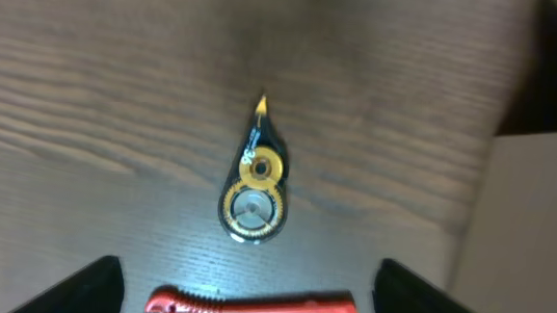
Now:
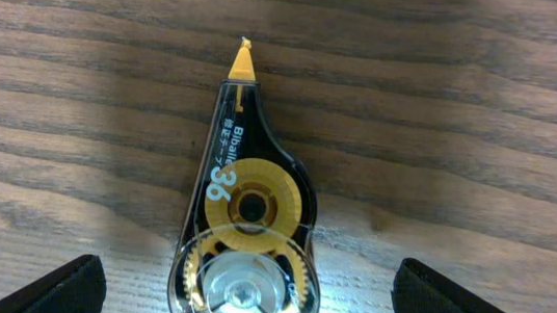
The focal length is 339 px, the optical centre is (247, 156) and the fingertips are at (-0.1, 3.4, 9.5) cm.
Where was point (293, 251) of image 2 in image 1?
[276, 189]
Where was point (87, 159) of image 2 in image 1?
[181, 144]
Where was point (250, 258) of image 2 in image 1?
[257, 192]
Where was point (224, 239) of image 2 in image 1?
[247, 183]
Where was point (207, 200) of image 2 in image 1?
[240, 163]
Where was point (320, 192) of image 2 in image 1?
[291, 165]
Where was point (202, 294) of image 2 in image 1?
[234, 208]
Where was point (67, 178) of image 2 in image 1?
[170, 152]
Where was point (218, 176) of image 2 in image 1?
[247, 153]
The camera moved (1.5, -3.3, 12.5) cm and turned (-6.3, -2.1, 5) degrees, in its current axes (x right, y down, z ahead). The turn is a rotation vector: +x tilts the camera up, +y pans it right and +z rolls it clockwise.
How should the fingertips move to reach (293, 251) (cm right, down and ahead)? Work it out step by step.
In image 1: (276, 189)
Lens distortion: small
Without the rotation = (276, 189) rotated by (6.3, 2.1, -5) degrees = (290, 149)
Shift in y = 149 - 251 = -102 px
Pixels from centre = 149 - 156 = -7 px
Depth = (focal length × move down - pixels from centre × move ahead) / shift = (339 × (-3.3) - (-7) × 12.5) / (-102) = (-1118.7 - (-87.5)) / (-102) = -1031.2 / (-102) = 10.1 cm
Right of the camera = (x - centre x) × depth / focal length = (293 - 247) × 10.1 / 339 = 1.4 cm
Down from the camera = (y - centre y) × depth / focal length = (251 - 156) × 10.1 / 339 = 2.8 cm
From the fingertips = (right, down, depth) - fingertips = (1.4, 2.8, 10.1) - (-0.1, 3.4, 9.5) = (1.5, -0.6, 0.6) cm
Is that point where the fingertips would close? maybe
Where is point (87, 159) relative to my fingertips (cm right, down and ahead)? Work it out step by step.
In image 1: (181, 144)
Lens distortion: small
Without the rotation = (181, 144) rotated by (6.3, 2.1, -5) degrees = (191, 112)
Shift in x = 191 - 87 = 104 px
Pixels from centre = 191 - 247 = -56 px
Depth = (focal length × move right - pixels from centre × move ahead) / shift = (339 × 1.5 - (-56) × 12.5) / 104 = (508.5 - (-700)) / 104 = 1208.5 / 104 = 11.6 cm
Right of the camera = (x - centre x) × depth / focal length = (87 - 247) × 11.6 / 339 = -5.5 cm
Down from the camera = (y - centre y) × depth / focal length = (159 - 156) × 11.6 / 339 = 0.1 cm
From the fingertips = (right, down, depth) - fingertips = (-5.5, 0.1, 11.6) - (-0.1, 3.4, 9.5) = (-5.4, -3.3, 2.1) cm
Is that point where the fingertips would close? no
